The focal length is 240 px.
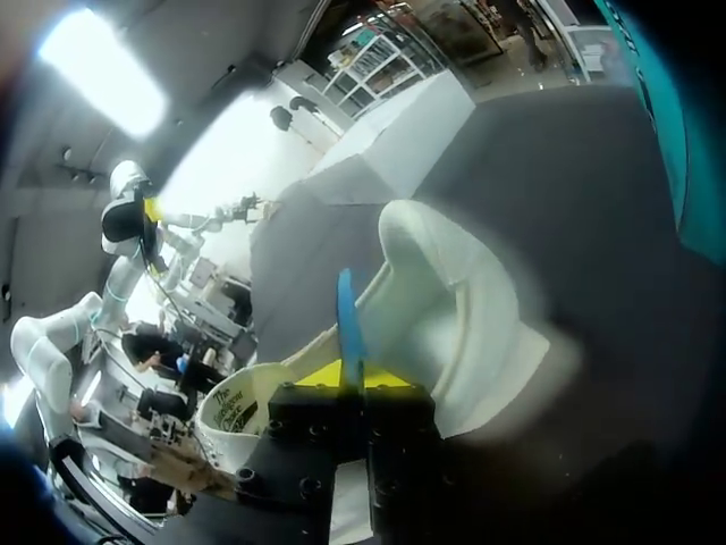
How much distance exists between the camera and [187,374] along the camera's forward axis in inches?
62.29

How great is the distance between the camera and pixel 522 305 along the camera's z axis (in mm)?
138

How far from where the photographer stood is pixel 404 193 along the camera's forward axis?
1.089 feet

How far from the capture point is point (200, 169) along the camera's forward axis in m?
3.35

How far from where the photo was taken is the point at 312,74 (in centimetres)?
369.9

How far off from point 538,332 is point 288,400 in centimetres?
15.0

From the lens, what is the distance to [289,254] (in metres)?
0.66

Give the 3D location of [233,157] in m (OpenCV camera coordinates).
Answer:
(-2.227, -2.146, 3.579)

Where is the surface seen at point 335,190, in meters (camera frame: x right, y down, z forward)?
(-0.043, -0.182, 0.492)

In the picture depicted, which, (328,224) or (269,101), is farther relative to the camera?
(269,101)

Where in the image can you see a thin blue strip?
[348,312]

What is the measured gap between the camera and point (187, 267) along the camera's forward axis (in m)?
1.42

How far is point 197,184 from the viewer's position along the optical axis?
11.170 ft

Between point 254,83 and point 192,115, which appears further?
point 254,83

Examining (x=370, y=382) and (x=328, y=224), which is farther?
(x=328, y=224)

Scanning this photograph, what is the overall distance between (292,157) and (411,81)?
2.60 metres

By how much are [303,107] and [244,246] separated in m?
3.01

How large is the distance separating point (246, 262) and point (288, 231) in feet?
13.02
